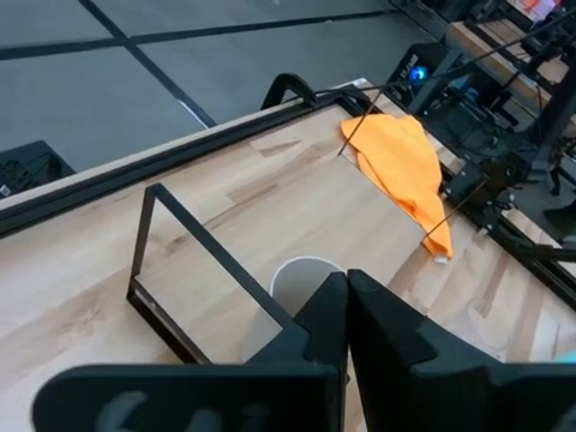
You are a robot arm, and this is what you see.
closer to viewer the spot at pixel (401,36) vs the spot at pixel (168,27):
spot at pixel (168,27)
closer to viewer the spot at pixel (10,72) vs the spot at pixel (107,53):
spot at pixel (10,72)
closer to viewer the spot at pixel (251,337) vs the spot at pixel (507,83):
spot at pixel (251,337)
